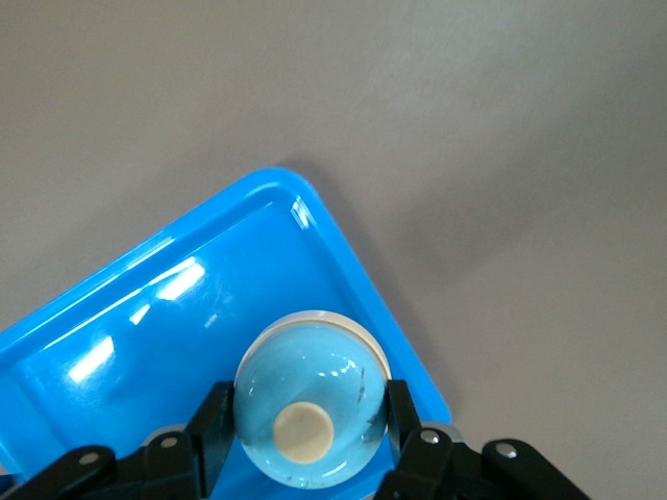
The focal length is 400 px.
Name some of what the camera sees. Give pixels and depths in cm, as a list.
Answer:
- blue bell (310, 401): 12.9 cm

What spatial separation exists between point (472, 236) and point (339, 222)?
108 mm

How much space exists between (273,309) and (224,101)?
0.17 meters

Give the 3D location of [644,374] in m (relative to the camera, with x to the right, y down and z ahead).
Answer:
(0.261, 0.104, 0.338)

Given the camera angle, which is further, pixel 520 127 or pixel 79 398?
pixel 79 398

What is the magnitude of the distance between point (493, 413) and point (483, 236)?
6.00 inches

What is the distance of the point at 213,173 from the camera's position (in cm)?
32.0

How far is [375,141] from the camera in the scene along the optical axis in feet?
1.04

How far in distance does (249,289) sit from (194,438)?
0.21 meters

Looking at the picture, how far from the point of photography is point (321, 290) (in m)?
0.33

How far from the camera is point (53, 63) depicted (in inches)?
12.21

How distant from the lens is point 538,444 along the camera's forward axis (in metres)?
0.35

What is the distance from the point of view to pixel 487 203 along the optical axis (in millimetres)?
322

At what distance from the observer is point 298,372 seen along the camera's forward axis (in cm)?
13.4

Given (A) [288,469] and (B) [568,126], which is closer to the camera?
(A) [288,469]

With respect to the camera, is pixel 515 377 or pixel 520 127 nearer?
pixel 520 127

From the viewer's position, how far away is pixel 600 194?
0.32 metres

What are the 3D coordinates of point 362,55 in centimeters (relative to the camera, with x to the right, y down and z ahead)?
(2.0, -15.1, 30.8)
